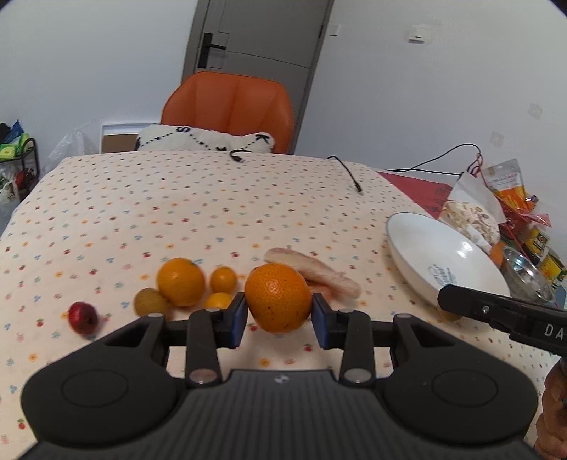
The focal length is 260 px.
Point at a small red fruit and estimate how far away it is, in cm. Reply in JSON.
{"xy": [83, 318], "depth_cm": 13.7}
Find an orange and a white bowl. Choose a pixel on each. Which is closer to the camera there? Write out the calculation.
Orange: pixel (276, 293), depth ≈ 13.1 cm
White bowl: pixel (432, 254), depth ≈ 33.8 cm
Depths: 13.1 < 33.8
Closer to the camera: orange
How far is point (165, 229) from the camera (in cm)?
26.6
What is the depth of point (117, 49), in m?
1.00
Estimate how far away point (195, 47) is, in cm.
120.5
